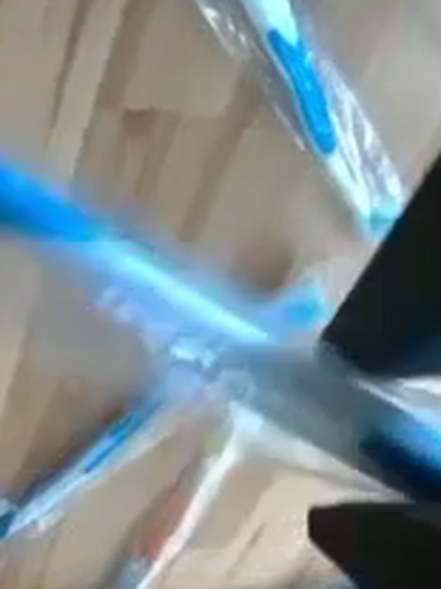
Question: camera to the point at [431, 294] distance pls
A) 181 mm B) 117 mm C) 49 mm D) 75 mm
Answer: D

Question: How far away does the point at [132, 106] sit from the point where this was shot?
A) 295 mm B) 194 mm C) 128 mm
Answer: A

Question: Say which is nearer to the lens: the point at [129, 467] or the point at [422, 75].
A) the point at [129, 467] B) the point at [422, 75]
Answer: B

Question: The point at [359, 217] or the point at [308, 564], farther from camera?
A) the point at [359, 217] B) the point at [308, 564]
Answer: B

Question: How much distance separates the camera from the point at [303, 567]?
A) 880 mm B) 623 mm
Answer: B

